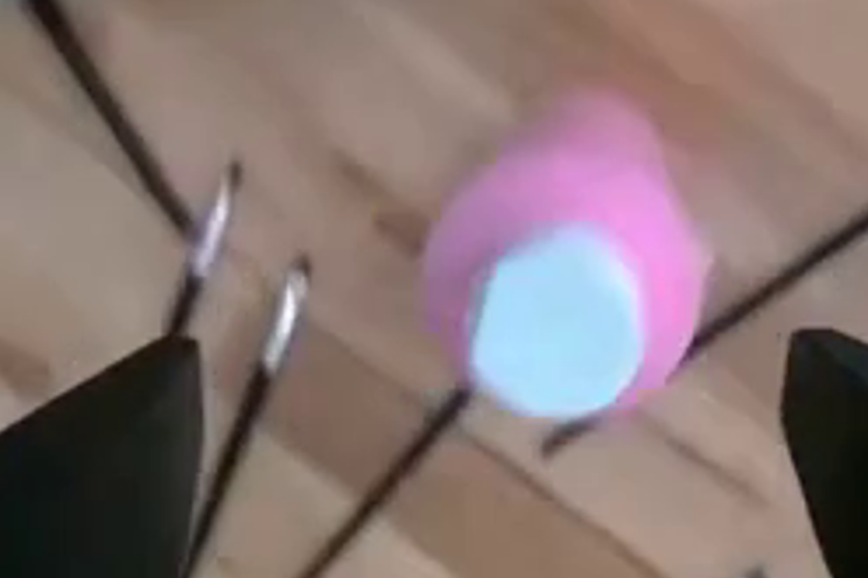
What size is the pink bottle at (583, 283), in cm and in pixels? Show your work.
Real span ≈ 4.7 cm
Edge pixels: (493, 165), (661, 384)
Apparent span = √((661 − 493)² + (384 − 165)²) = 276 px
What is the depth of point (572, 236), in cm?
17.4
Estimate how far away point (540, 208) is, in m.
0.192
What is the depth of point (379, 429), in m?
0.354
